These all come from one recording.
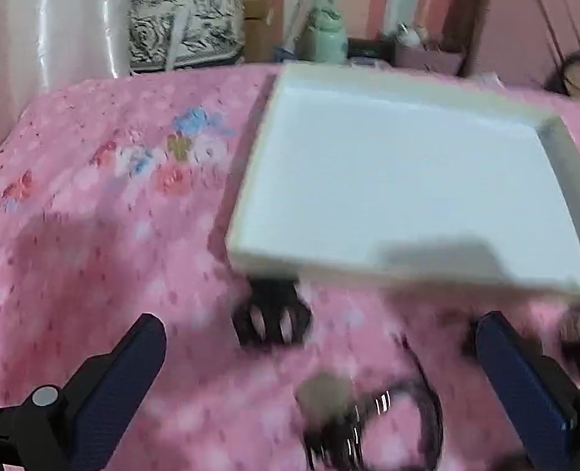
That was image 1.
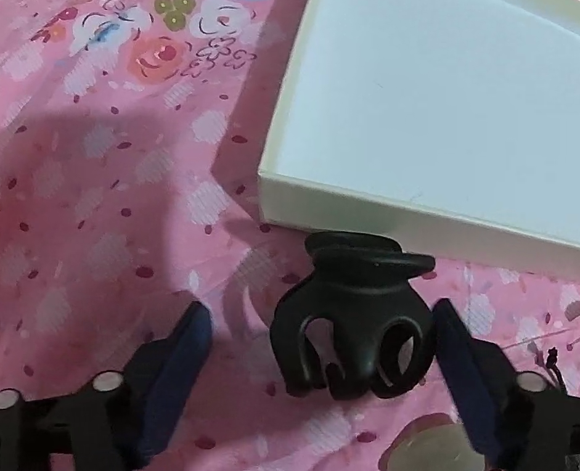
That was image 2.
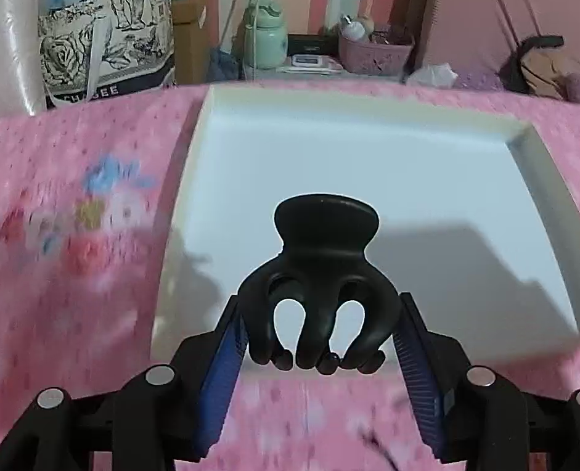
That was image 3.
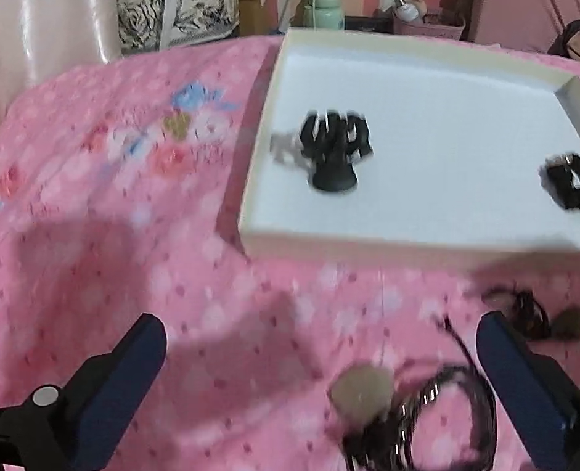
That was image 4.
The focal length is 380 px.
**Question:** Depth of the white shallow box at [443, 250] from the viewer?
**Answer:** 8.0 inches

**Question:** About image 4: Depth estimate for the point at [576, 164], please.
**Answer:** 10.2 inches

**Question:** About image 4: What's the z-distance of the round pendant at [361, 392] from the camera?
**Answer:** 7.4 inches

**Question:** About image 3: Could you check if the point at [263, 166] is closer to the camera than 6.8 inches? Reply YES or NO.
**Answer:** NO

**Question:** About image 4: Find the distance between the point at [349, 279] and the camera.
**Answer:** 8.9 inches

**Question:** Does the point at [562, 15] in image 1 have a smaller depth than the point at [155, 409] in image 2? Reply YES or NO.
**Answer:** NO

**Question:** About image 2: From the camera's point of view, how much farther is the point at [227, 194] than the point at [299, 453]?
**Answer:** 1.4 inches

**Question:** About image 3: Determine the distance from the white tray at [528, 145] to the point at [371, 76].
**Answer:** 26.9 inches

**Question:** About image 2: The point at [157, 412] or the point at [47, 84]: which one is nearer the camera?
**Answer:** The point at [157, 412]

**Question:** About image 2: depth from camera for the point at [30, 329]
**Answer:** 4.4 inches

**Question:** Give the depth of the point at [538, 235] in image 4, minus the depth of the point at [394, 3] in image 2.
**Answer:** 1.2 inches

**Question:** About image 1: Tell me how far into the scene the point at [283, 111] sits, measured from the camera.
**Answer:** 14.6 inches

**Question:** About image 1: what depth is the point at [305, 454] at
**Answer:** 7.8 inches

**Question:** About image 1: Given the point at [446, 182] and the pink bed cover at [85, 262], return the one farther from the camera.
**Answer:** The point at [446, 182]

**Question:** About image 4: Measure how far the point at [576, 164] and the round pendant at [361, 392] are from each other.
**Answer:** 10.5 inches

